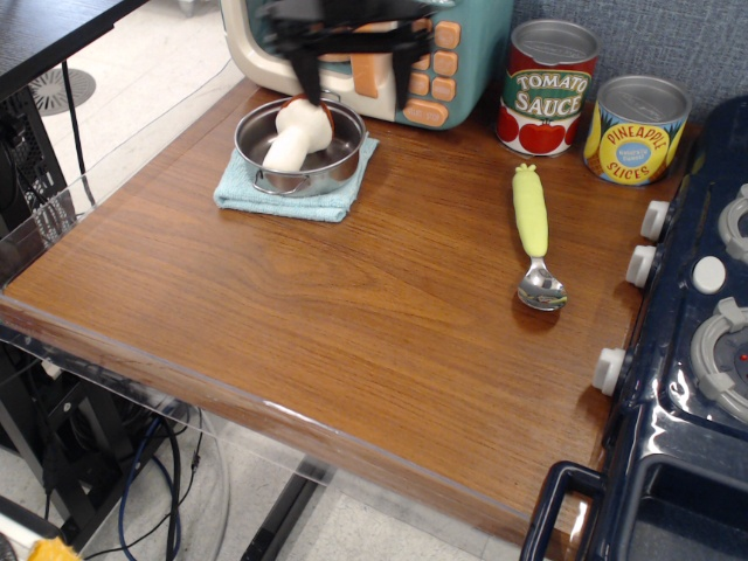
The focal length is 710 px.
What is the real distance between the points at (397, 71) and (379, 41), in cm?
2.1
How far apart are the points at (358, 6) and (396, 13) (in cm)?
2.4
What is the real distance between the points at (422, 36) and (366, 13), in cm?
3.9
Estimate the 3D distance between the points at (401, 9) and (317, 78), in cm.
7.4
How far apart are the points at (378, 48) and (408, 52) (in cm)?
2.2
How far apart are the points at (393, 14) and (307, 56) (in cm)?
5.8
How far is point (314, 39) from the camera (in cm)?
43.6
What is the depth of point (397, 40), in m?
0.428
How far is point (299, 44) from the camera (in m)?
0.429
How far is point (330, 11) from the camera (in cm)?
40.9
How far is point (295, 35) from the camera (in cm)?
43.1
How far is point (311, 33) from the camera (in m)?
0.440
